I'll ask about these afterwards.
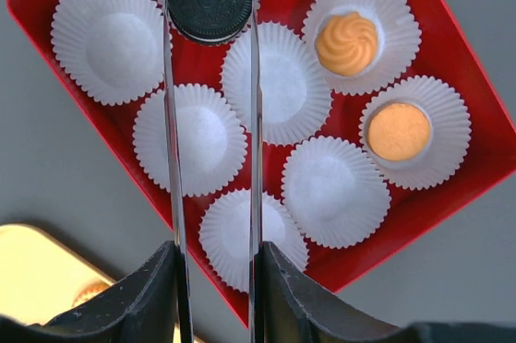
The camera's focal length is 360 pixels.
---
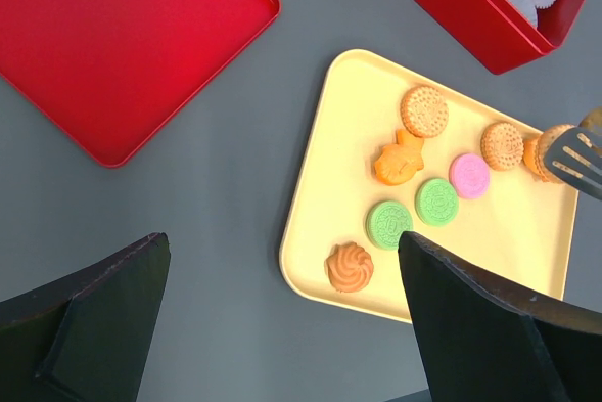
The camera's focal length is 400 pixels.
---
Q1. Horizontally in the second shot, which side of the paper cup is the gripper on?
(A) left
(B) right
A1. A

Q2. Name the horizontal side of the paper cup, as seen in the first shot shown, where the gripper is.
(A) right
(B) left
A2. A

